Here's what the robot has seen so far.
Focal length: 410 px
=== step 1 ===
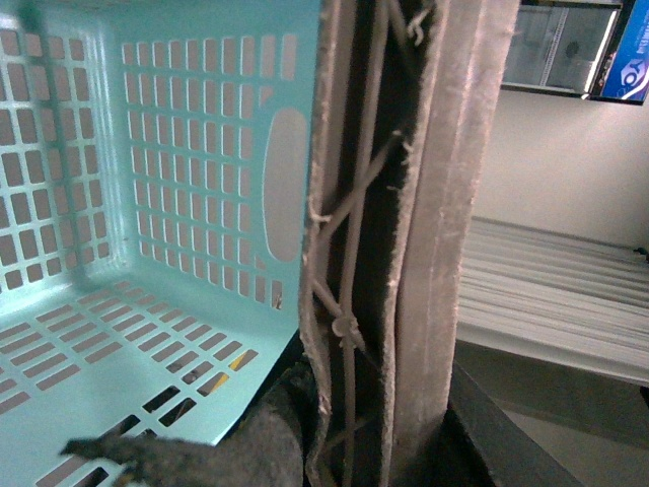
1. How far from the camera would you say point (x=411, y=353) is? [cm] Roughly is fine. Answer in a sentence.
The camera's distance to point (x=411, y=353) comes out to 7 cm.
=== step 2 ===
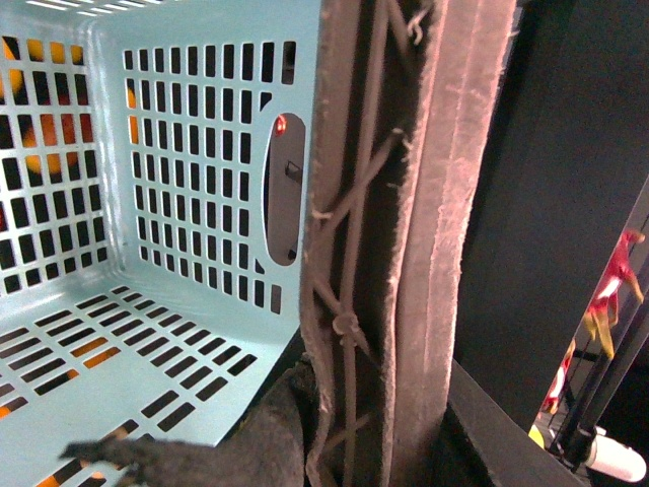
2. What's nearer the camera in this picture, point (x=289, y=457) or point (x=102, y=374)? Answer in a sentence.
Out of point (x=289, y=457) and point (x=102, y=374), closest to the camera is point (x=289, y=457).
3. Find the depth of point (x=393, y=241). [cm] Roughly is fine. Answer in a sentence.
From the viewpoint of this photo, point (x=393, y=241) is 7 cm away.
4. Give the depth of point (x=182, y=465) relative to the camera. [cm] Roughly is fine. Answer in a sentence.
The distance between the lens and point (x=182, y=465) is 5 cm.
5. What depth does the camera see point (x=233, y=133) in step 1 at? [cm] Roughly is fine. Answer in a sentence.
The depth of point (x=233, y=133) in step 1 is 28 cm.
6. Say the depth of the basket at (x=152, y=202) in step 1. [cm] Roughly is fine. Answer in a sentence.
The distance from the camera to the basket at (x=152, y=202) in step 1 is 34 cm.
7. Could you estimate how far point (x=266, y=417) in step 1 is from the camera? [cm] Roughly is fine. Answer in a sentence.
The estimated depth of point (x=266, y=417) in step 1 from the camera is 7 cm.
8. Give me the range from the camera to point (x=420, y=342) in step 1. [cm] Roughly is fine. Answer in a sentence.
The distance between the lens and point (x=420, y=342) in step 1 is 7 cm.
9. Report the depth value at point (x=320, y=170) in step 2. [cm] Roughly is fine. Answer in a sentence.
Relative to the camera, point (x=320, y=170) in step 2 sits at a depth of 7 cm.
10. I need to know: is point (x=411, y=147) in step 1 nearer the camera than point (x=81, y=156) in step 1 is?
Yes
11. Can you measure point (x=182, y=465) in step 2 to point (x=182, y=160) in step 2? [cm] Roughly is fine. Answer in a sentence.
The actual distance between point (x=182, y=465) in step 2 and point (x=182, y=160) in step 2 is close to 29 cm.
